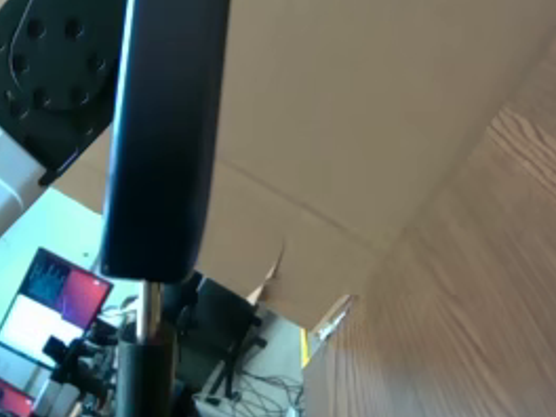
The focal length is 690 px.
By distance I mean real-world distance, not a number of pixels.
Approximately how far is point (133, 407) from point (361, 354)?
78.5 centimetres

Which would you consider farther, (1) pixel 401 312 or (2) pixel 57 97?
(1) pixel 401 312

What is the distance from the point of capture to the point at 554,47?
819mm

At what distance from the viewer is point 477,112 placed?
2.880ft

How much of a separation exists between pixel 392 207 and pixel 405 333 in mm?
202

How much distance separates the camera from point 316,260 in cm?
94.9

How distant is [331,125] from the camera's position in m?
0.88

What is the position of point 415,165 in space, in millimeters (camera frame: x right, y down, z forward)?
(168, -55, 902)

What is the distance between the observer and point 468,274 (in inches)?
28.38

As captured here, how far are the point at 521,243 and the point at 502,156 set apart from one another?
15.7cm

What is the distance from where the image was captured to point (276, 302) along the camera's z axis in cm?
97.1

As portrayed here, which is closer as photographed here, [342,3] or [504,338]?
[504,338]

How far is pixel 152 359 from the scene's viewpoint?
0.09 m

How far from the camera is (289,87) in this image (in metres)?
0.86

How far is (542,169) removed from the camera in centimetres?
70.2

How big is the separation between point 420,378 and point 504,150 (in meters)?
0.27

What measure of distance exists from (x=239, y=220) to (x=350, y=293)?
18.6 cm

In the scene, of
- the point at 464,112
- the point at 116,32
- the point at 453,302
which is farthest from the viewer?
the point at 464,112

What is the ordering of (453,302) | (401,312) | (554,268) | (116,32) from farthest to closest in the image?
(401,312)
(453,302)
(554,268)
(116,32)

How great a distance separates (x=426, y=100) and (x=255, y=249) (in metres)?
0.29

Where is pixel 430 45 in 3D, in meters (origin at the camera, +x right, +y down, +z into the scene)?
(0.176, -0.194, 0.848)

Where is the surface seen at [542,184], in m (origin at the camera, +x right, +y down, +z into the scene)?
(0.241, -0.023, 0.688)

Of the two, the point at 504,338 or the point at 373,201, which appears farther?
the point at 373,201
